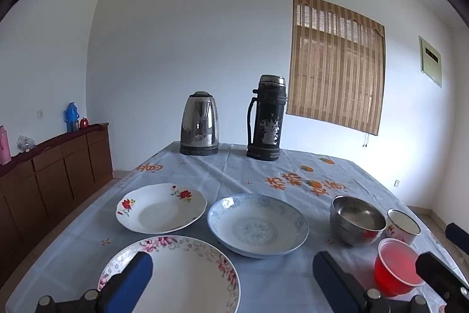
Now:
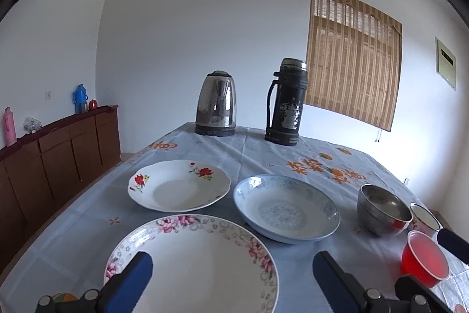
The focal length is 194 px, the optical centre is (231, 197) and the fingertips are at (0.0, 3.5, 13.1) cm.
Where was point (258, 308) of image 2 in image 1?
out of view
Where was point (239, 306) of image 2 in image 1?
out of view
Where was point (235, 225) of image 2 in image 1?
[206, 244]
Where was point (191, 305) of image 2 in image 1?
[168, 312]
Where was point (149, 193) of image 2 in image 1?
[135, 216]
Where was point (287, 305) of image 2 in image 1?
out of view
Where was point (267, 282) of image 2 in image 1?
[231, 293]
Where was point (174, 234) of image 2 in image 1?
[155, 253]
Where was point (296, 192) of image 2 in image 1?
[270, 209]
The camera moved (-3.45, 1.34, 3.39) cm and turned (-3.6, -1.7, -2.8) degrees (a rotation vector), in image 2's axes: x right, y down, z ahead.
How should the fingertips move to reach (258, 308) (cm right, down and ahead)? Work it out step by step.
Match in image 1: out of view, so can't triangulate
Depth ≈ 15.9 cm
Right of the camera ≈ 2.5 cm
Down from the camera ≈ 10.3 cm
Offset = (right, down, depth) − fingertips = (2.5, 10.3, 15.9) − (0.0, 3.5, 13.1) = (2.5, 6.8, 2.8) cm
Between the fingers? no
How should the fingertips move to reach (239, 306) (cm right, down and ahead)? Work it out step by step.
Match in image 1: out of view, so can't triangulate
Depth ≈ 16.9 cm
Right of the camera ≈ 0.8 cm
Down from the camera ≈ 10.6 cm
Offset = (right, down, depth) − fingertips = (0.8, 10.6, 16.9) − (0.0, 3.5, 13.1) = (0.8, 7.1, 3.8) cm
Between the fingers? no
